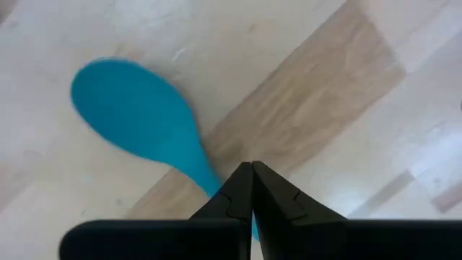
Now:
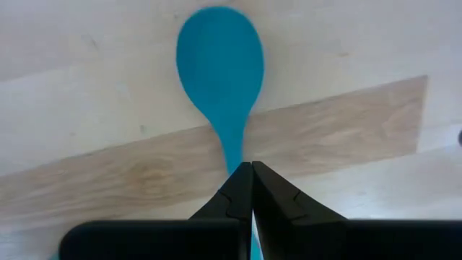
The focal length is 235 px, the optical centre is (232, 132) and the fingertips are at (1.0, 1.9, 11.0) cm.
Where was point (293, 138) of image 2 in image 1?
[261, 135]
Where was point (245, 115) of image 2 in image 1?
[197, 143]
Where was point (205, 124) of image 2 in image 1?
[169, 169]
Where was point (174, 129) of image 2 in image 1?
[146, 188]
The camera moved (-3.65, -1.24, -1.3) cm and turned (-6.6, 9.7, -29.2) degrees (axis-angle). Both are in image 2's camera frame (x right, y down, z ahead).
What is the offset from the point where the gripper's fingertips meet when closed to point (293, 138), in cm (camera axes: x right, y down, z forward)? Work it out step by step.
Same point in image 1: (261, 135)
Lens distortion: small
Corrected for the turn = (261, 135) rotated by (6.6, -9.7, 29.2) degrees = (224, 113)
Shift in x = 224 - 293 = -69 px
Pixels from centre = 224 - 232 = -8 px
Depth = (focal length * move right - pixels from centre * move ahead) / shift = (235 * (-3.65) - (-8) * (-1.3)) / (-69) = (-857.75 - 10.4) / (-69) = -868.15 / (-69) = 12.6 cm
Right of the camera = (x - centre x) * depth / focal length = (293 - 232) * 12.6 / 235 = 3.3 cm
Down from the camera = (y - centre y) * depth / focal length = (138 - 132) * 12.6 / 235 = 0.3 cm
From the fingertips = (right, down, depth) - fingertips = (3.3, 0.3, 12.6) - (1.0, 1.9, 11.0) = (2.3, -1.6, 1.6) cm
Between the fingers? no
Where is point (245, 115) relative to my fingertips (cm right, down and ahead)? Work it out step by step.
Same point in image 1: (197, 143)
Lens distortion: small
Corrected for the turn = (197, 143) rotated by (6.6, -9.7, 29.2) degrees = (162, 87)
Shift in x = 162 - 245 = -83 px
Pixels from centre = 162 - 232 = -70 px
Depth = (focal length * move right - pixels from centre * move ahead) / shift = (235 * (-3.65) - (-70) * (-1.3)) / (-83) = (-857.75 - 91) / (-83) = -948.75 / (-83) = 11.4 cm
Right of the camera = (x - centre x) * depth / focal length = (245 - 232) * 11.4 / 235 = 0.6 cm
Down from the camera = (y - centre y) * depth / focal length = (115 - 132) * 11.4 / 235 = -0.8 cm
From the fingertips = (right, down, depth) - fingertips = (0.6, -0.8, 11.4) - (1.0, 1.9, 11.0) = (-0.4, -2.7, 0.4) cm
Between the fingers? no
